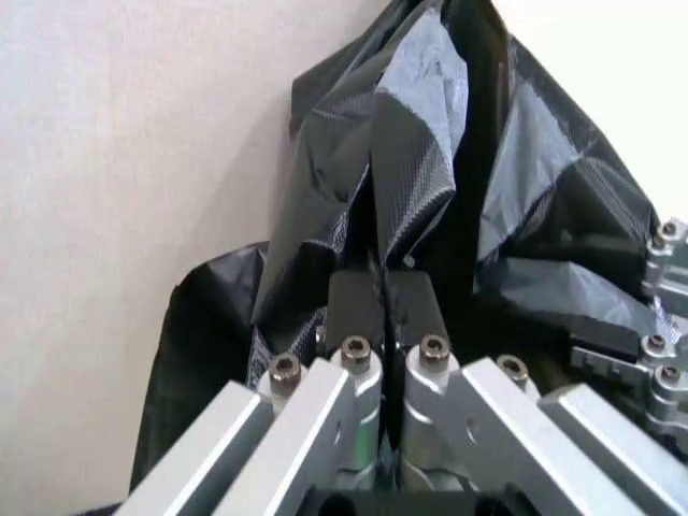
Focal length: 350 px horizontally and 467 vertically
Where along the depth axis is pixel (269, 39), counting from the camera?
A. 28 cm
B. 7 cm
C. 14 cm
A. 28 cm
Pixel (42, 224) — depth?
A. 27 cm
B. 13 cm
A. 27 cm
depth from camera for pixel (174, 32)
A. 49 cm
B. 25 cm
B. 25 cm
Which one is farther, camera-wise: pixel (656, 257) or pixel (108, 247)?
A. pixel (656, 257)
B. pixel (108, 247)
B. pixel (108, 247)
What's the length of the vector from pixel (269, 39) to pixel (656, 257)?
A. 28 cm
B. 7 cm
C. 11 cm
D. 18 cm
A. 28 cm
